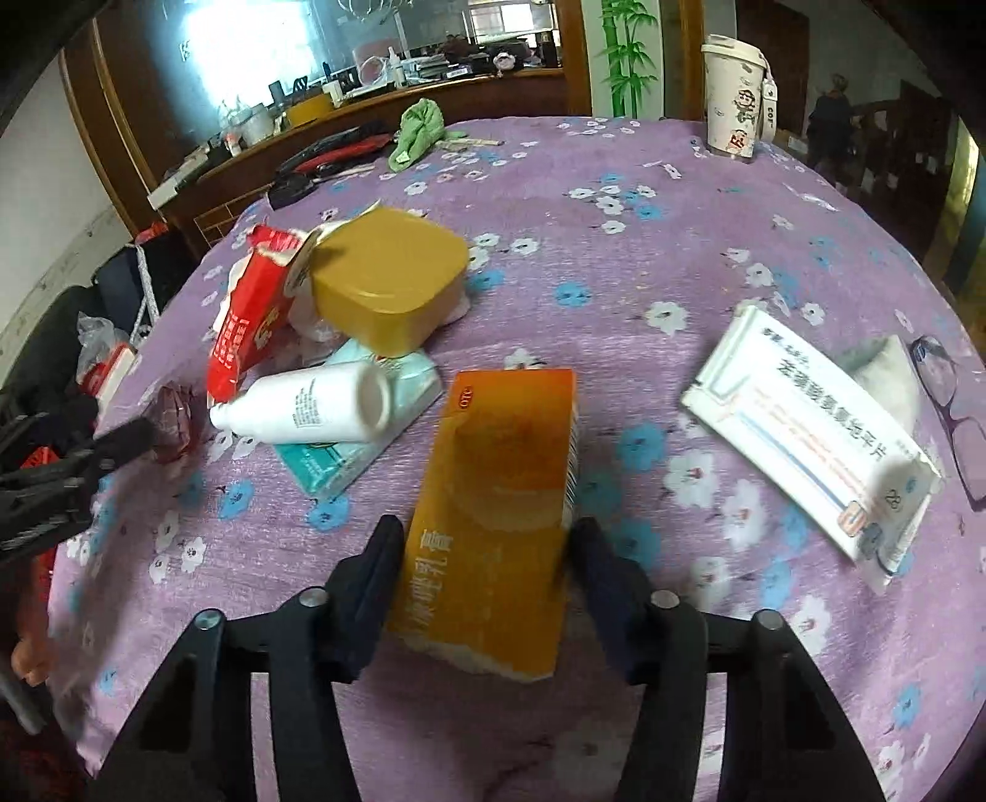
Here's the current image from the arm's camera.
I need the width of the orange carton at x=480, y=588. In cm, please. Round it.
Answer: 4 cm
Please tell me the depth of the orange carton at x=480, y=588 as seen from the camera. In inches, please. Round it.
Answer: 4 in
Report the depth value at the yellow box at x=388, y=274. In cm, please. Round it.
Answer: 15 cm
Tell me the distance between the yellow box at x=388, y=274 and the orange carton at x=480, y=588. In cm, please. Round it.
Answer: 12 cm
